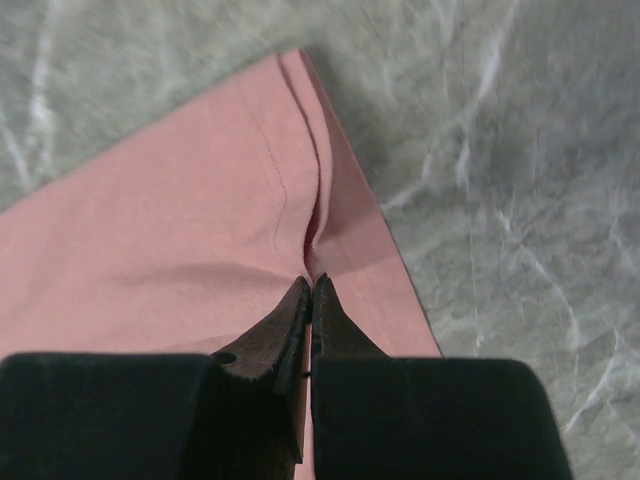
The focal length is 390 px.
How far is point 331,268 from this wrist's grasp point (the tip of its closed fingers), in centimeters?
5.6

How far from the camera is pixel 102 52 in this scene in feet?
0.616

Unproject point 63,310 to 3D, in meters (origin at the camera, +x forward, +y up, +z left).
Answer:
(0.247, -0.046, 0.168)

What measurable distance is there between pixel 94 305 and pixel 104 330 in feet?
0.060

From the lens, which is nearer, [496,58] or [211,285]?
[496,58]

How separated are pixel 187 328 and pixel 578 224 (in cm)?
21.5

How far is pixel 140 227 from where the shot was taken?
0.701 ft

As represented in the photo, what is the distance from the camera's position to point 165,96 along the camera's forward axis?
0.623ft

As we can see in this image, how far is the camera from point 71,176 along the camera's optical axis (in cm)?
21.4

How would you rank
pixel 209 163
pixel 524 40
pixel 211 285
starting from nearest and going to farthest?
pixel 524 40 < pixel 209 163 < pixel 211 285

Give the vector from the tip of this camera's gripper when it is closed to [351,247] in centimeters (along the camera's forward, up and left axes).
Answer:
(5.0, 1.4, -1.7)

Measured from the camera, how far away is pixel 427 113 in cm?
17.2

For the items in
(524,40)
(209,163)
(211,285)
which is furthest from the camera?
(211,285)

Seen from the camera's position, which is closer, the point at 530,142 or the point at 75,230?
the point at 530,142

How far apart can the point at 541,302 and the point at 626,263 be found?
4.0 cm

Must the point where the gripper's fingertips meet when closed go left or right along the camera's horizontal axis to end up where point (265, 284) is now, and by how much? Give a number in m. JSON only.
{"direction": "left", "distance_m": 0.029}

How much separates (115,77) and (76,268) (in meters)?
0.115

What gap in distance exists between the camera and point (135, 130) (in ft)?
0.652

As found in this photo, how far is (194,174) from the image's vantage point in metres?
0.197

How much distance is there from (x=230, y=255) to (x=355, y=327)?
128mm

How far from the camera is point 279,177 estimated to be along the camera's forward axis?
18.7 cm

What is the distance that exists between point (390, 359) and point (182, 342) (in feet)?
0.772

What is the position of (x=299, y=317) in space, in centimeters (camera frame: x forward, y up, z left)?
(10.4, -2.1, 0.8)

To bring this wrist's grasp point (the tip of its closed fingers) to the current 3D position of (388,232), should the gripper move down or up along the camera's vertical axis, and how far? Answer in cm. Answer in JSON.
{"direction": "up", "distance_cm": 2.1}

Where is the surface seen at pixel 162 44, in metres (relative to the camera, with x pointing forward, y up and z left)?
(0.181, 0.090, 0.077)

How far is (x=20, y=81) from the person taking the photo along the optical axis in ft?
0.659

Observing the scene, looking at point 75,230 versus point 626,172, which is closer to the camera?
point 626,172
